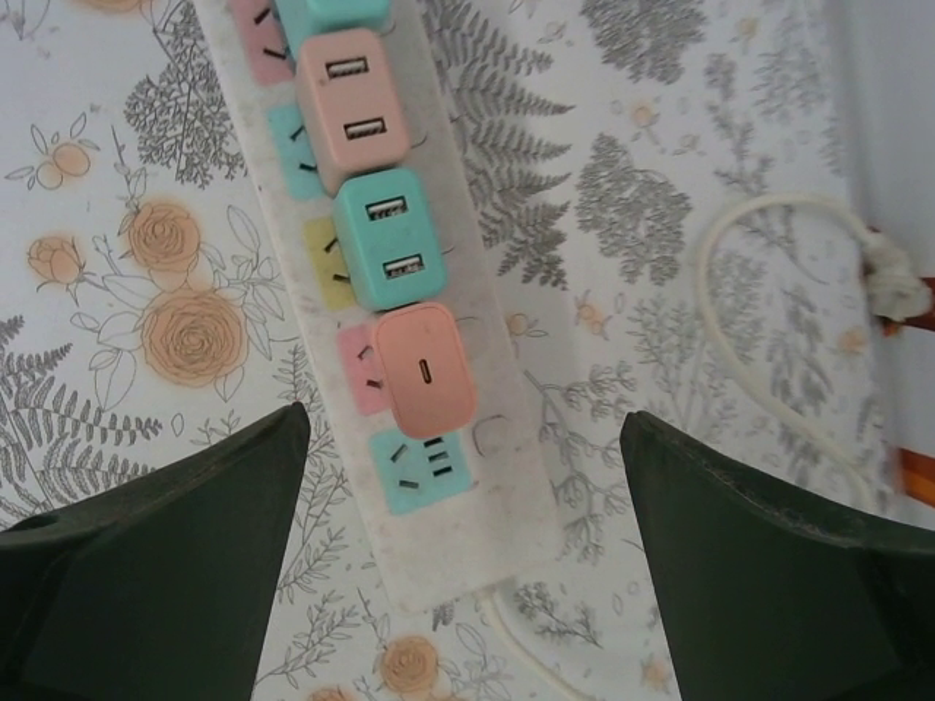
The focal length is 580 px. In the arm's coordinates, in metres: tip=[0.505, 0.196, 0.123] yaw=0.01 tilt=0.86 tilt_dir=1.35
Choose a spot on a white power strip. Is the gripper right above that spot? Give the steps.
White power strip: at (462, 544)
Spot straight below the gripper: (436, 403)
Gap right in the image: about 0.019 m
Gap up in the image: about -0.064 m
Image right, in the arm's axes = (cos(yaw), sin(yaw)) = (cos(0.01), sin(0.01)) = (1.000, 0.010)
Image up, in the arm's axes = (-sin(yaw), cos(yaw)) = (-0.010, 1.000)
Move = gap right * image right + gap up * image up = 0.019 * (1.000, 0.010) + (-0.064) * (-0.010, 1.000) = (0.020, -0.064) m
Goal = tip + move = (0.505, 0.196) + (0.020, -0.064) = (0.525, 0.132) m
Length of the move = sqrt(0.020^2 + (-0.064)^2) = 0.067 m
Lined up (within 0.02 m)? 0.067 >= 0.02, so no
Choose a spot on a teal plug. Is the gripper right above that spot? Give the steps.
Teal plug: at (336, 21)
Spot straight below the gripper: (436, 403)
Gap right in the image: about -0.030 m
Gap up in the image: about 0.114 m
Image right, in the arm's axes = (cos(yaw), sin(yaw)) = (cos(0.01), sin(0.01)) = (1.000, 0.010)
Image up, in the arm's axes = (-sin(yaw), cos(yaw)) = (-0.010, 1.000)
Move = gap right * image right + gap up * image up = -0.030 * (1.000, 0.010) + 0.114 * (-0.010, 1.000) = (-0.031, 0.114) m
Goal = tip + move = (0.505, 0.196) + (-0.031, 0.114) = (0.474, 0.310) m
Length of the move = sqrt((-0.031)^2 + 0.114^2) = 0.118 m
Lined up (within 0.02 m)? 0.118 >= 0.02, so no
